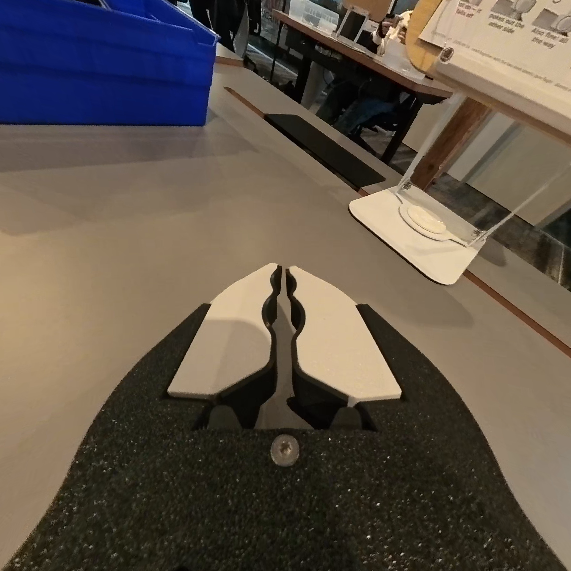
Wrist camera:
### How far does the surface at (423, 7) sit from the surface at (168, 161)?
The distance from the surface at (168, 161) to the surface at (423, 7) is 34.2 cm.

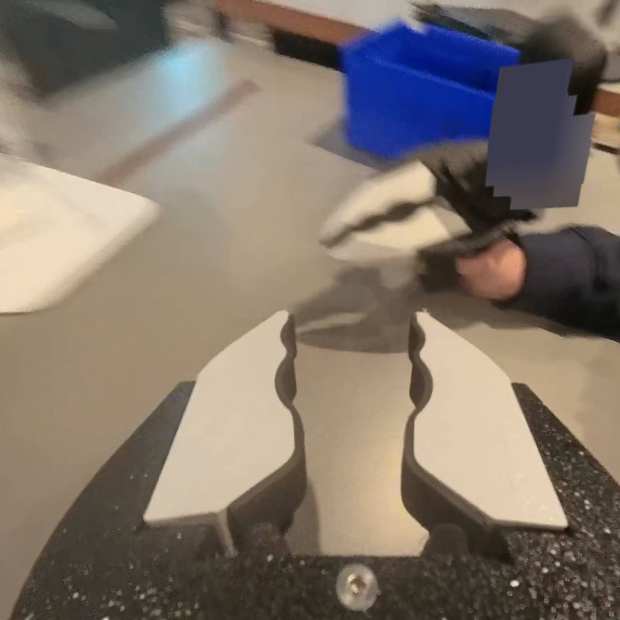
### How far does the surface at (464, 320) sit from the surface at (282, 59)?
The distance from the surface at (282, 59) to the surface at (464, 320) is 65.1 cm.

